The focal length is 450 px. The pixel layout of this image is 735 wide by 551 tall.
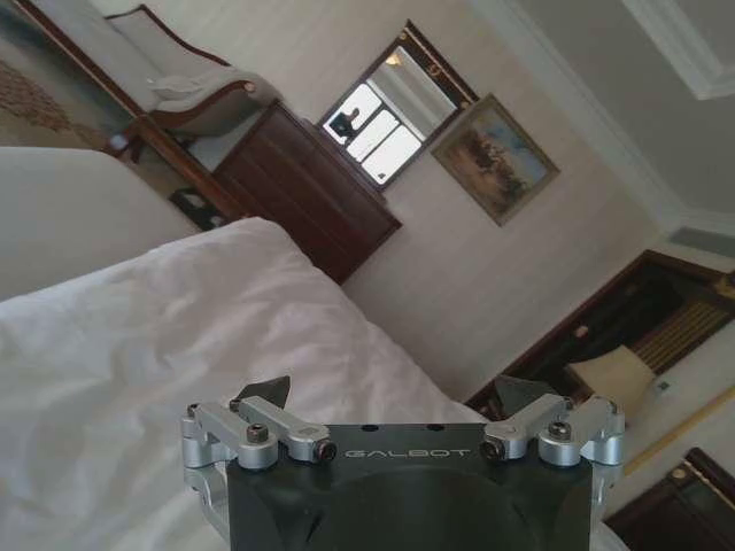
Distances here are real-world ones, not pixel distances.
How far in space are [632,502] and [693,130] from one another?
2.12 metres

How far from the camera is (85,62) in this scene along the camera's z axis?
2566mm

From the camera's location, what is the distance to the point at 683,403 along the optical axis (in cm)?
232.1

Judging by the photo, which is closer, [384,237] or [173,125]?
[173,125]

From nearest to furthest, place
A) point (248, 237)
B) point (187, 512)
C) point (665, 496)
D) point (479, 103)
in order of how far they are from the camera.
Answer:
point (187, 512) < point (248, 237) < point (665, 496) < point (479, 103)

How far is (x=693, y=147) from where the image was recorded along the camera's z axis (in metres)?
2.79

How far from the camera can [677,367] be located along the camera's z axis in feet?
8.25

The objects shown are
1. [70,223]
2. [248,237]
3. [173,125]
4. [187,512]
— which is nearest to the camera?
[187,512]

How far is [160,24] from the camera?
3123mm

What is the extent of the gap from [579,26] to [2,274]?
3142mm

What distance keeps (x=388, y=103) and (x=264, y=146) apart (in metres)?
0.98

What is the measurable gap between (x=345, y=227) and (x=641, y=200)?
232.9cm

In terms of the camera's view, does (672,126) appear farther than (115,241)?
Yes

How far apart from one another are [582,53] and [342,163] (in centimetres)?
171.5

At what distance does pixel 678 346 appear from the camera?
2.60 metres

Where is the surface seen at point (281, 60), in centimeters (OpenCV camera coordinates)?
(-62.8, -158.7, 322.5)

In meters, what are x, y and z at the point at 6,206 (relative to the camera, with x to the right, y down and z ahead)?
(-0.737, -0.154, 0.911)

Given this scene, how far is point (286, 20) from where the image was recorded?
3.16 meters

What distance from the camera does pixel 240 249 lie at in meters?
1.16

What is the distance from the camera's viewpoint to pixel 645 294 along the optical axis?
3.29 metres

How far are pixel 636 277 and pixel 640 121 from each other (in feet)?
3.80

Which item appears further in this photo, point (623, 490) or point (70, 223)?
point (623, 490)

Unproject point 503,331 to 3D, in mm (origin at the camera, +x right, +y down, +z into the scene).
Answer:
(1112, 412, 3762)
